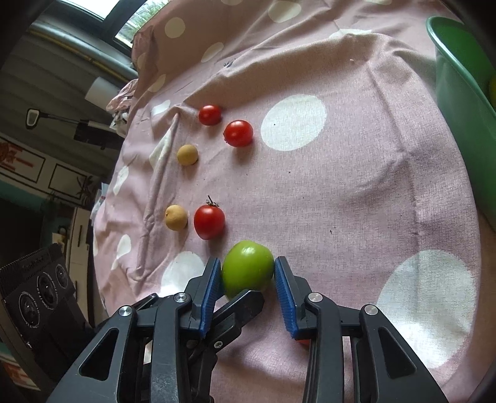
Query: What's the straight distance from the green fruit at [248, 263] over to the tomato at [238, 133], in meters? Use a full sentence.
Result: The direct distance between the green fruit at [248, 263] and the tomato at [238, 133] works out to 0.122 meters.
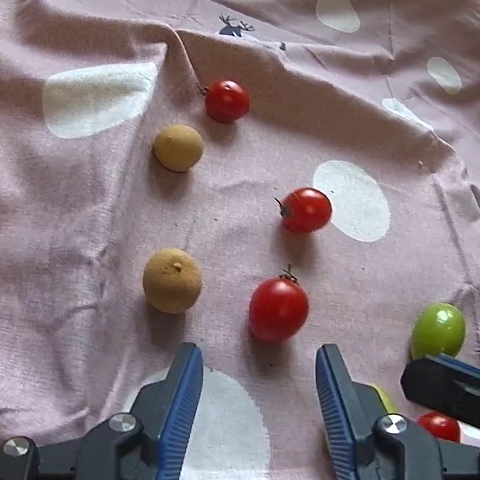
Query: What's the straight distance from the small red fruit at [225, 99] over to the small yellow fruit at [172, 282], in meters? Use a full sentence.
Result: The direct distance between the small red fruit at [225, 99] and the small yellow fruit at [172, 282] works out to 0.135 meters.
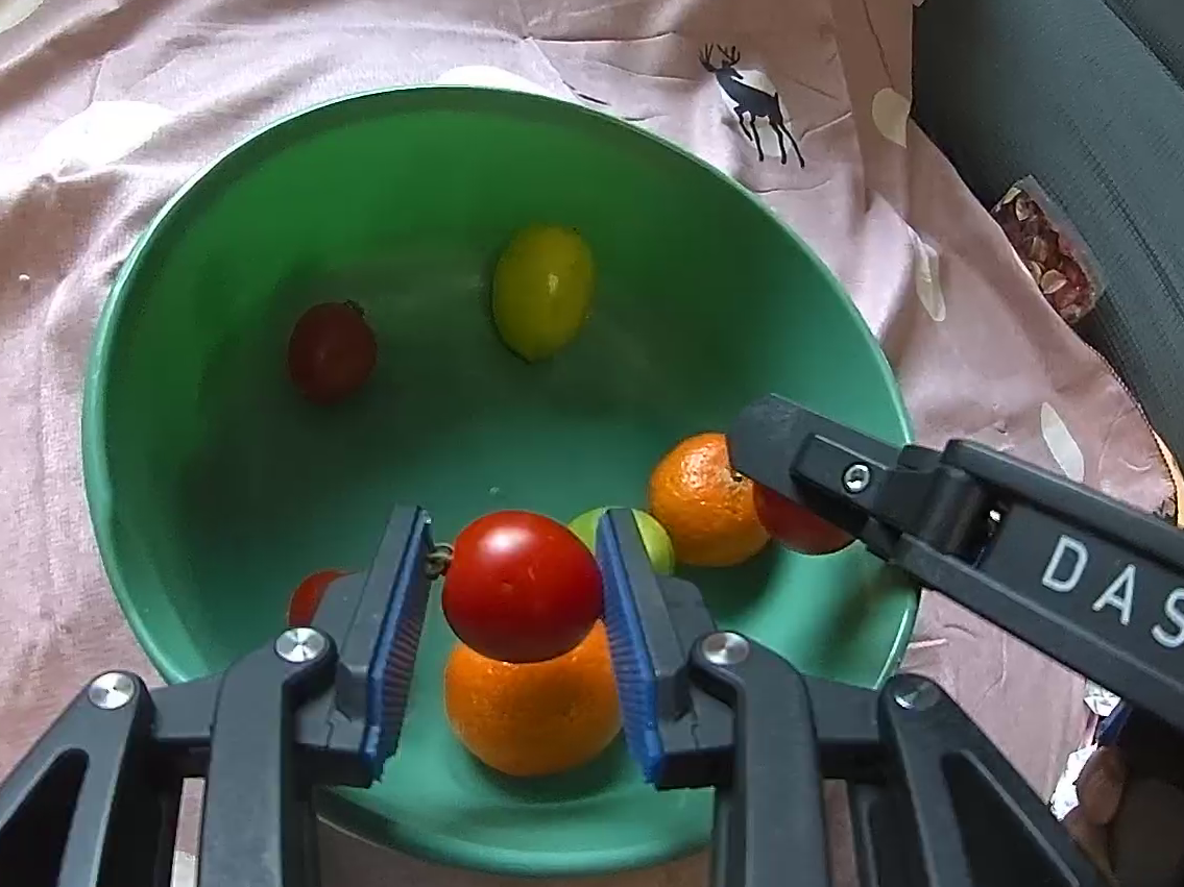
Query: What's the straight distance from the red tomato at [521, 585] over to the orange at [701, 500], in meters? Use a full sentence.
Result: The direct distance between the red tomato at [521, 585] and the orange at [701, 500] works out to 0.097 meters.
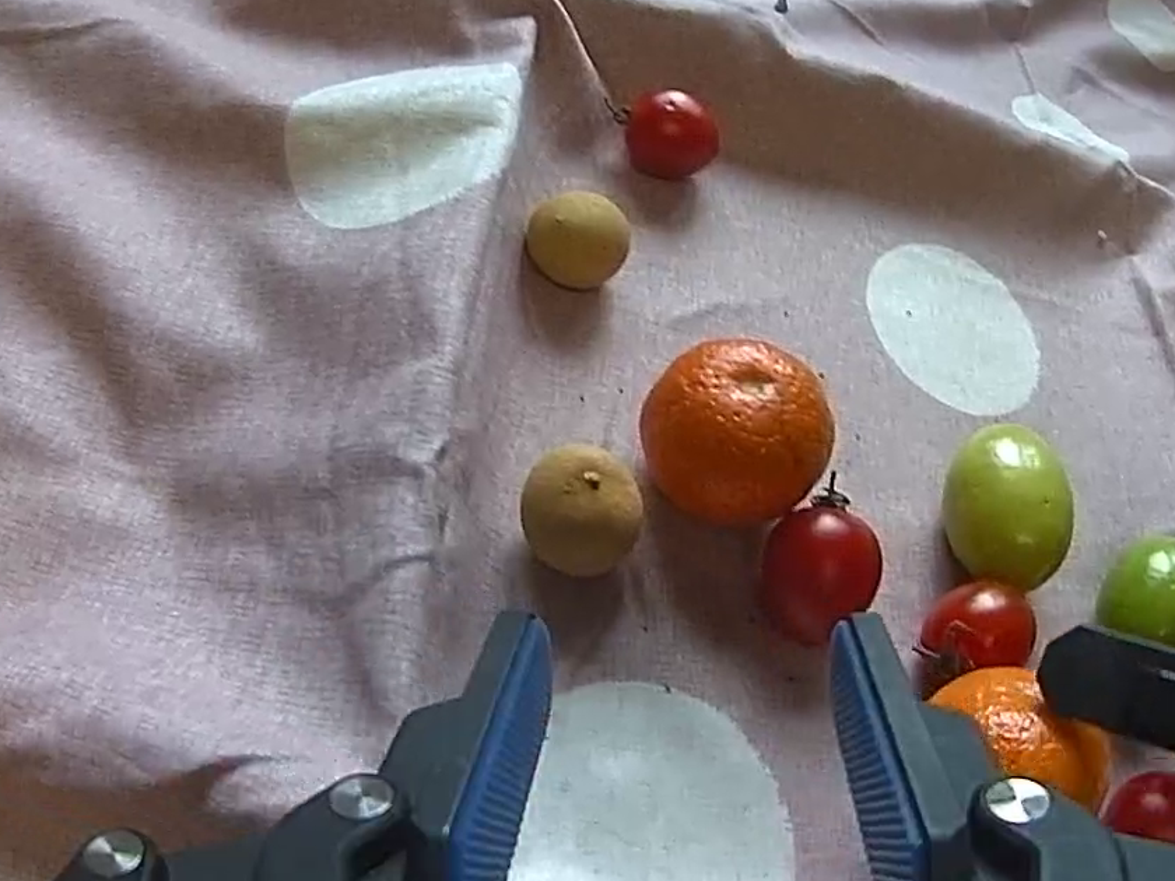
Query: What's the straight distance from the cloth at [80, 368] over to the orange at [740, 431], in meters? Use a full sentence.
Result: The direct distance between the cloth at [80, 368] and the orange at [740, 431] works out to 0.155 meters.
